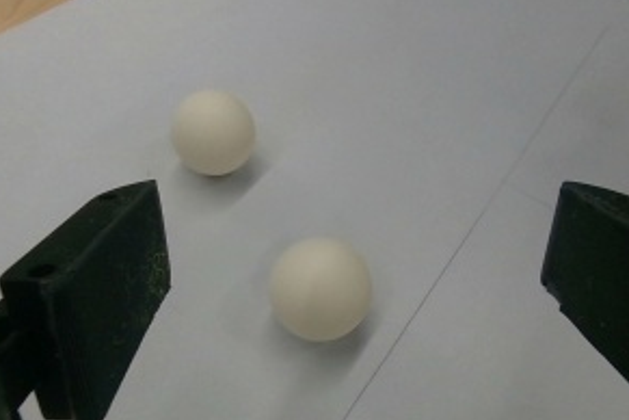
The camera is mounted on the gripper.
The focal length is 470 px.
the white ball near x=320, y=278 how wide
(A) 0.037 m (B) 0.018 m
A
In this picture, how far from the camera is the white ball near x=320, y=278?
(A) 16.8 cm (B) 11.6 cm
A
